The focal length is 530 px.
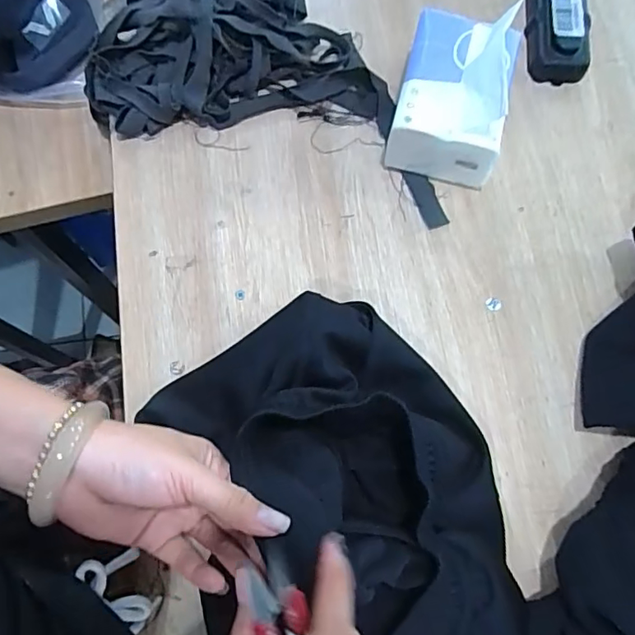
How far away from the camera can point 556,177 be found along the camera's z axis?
483mm

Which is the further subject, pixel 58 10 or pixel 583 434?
pixel 58 10

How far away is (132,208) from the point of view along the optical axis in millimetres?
463

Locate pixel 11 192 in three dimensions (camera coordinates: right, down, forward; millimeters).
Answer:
(-291, -118, 501)

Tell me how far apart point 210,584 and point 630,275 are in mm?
396

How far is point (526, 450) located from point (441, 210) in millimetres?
206

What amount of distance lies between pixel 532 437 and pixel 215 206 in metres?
0.318

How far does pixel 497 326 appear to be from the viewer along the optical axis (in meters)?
0.433

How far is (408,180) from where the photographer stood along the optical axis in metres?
0.470

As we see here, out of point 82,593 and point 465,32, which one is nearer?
point 82,593

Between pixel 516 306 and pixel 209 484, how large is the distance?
0.944 ft

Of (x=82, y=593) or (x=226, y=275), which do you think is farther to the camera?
(x=226, y=275)

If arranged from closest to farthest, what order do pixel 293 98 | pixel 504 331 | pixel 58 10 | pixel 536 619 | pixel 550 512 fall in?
pixel 536 619, pixel 550 512, pixel 504 331, pixel 293 98, pixel 58 10

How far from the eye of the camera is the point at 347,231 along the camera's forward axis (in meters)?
0.455

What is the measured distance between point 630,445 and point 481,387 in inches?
4.57

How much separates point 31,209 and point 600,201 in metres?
0.512

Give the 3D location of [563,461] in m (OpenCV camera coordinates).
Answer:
(0.184, 0.109, 0.405)

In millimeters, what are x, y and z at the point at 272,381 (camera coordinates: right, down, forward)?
(-32, 46, 378)

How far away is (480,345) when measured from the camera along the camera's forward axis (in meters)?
0.428

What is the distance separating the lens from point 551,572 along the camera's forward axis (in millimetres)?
373

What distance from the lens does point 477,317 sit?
434 millimetres

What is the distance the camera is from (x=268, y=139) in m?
0.479

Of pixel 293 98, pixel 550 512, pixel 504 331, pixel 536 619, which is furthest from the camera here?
pixel 293 98
